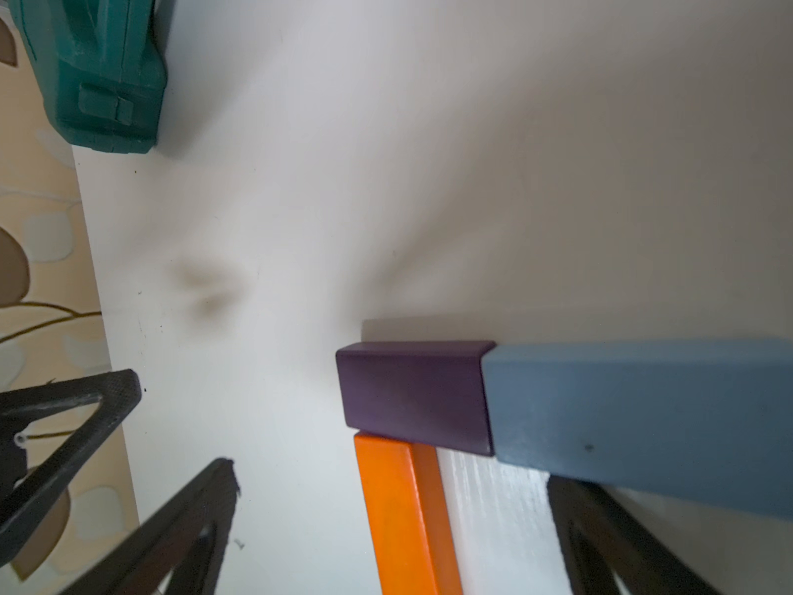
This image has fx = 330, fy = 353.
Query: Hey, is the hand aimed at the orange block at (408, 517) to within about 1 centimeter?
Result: No.
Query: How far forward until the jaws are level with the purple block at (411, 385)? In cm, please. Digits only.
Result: 2.5
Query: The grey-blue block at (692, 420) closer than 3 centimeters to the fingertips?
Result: No.
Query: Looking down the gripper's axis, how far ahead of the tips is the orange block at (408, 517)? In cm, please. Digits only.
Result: 1.2
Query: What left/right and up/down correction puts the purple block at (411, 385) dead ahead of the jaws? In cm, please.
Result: right by 0.8, up by 1.3
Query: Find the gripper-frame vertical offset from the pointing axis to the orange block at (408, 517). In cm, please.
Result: down by 3.4
